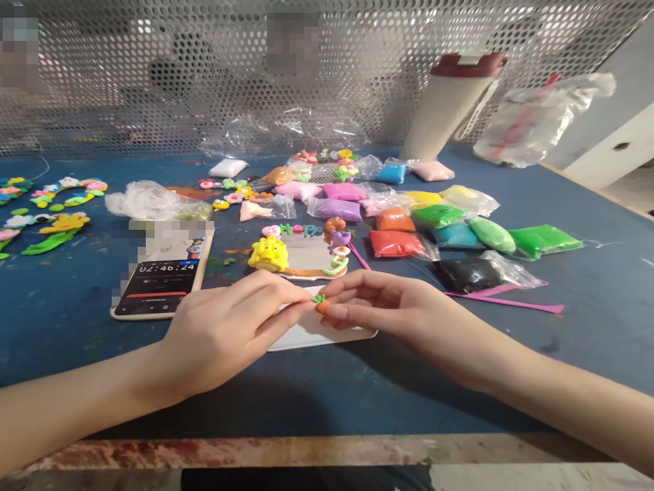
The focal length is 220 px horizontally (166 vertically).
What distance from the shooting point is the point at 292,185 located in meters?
0.347

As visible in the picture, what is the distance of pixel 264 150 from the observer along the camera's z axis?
1.502 ft

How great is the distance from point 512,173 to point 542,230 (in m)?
0.250

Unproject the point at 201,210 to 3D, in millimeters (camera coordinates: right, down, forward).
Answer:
(-177, -65, 278)

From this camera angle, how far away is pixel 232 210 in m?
0.314

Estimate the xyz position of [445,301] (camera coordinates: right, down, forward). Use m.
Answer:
(0.078, 0.049, 0.161)

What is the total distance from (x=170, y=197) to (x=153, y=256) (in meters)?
0.128

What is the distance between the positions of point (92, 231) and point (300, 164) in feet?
1.160

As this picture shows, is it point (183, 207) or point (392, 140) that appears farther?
point (392, 140)

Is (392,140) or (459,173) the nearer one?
(459,173)

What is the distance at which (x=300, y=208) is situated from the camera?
1.090 ft

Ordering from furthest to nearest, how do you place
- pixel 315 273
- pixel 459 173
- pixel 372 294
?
pixel 459 173 → pixel 315 273 → pixel 372 294

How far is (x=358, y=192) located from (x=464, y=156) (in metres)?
0.316

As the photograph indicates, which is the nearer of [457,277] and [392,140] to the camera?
[457,277]

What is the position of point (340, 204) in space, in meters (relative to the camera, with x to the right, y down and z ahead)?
(0.017, -0.078, 0.316)

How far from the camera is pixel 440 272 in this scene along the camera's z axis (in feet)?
0.854

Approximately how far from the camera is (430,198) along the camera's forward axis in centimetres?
34.5

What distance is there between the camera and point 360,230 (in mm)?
313

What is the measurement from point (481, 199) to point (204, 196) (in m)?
0.434

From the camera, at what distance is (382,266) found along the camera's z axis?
0.893 feet

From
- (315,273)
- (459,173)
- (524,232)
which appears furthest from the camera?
(459,173)

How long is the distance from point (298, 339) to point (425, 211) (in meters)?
0.250

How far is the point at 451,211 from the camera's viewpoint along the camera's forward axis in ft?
0.931
